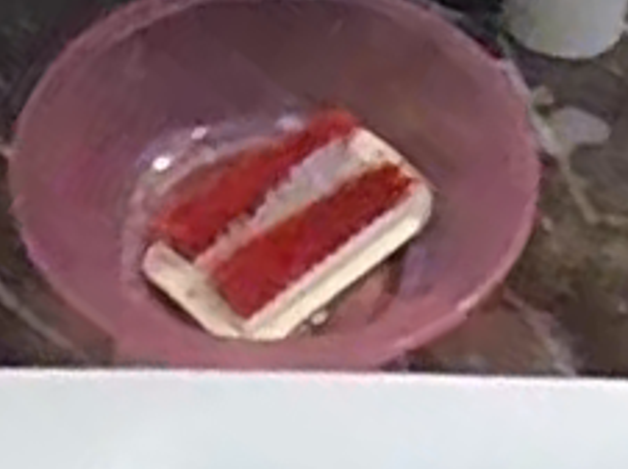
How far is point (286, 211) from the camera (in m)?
0.67
